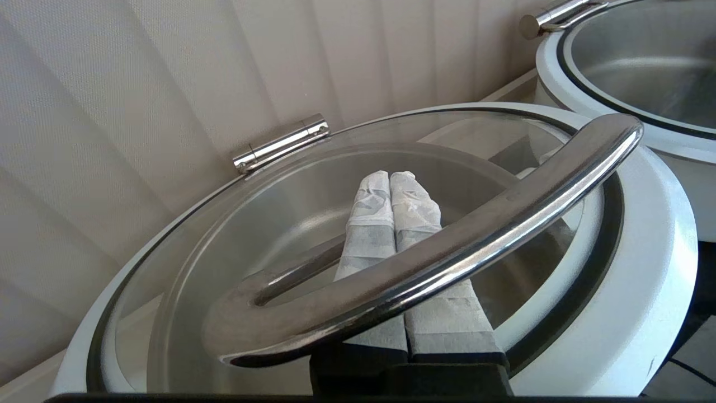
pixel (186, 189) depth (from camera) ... 40.9 cm
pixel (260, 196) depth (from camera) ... 37.9 cm
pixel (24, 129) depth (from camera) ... 30.7 cm
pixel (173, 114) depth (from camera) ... 36.2 cm
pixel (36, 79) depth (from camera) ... 29.4 cm
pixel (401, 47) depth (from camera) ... 45.3 cm
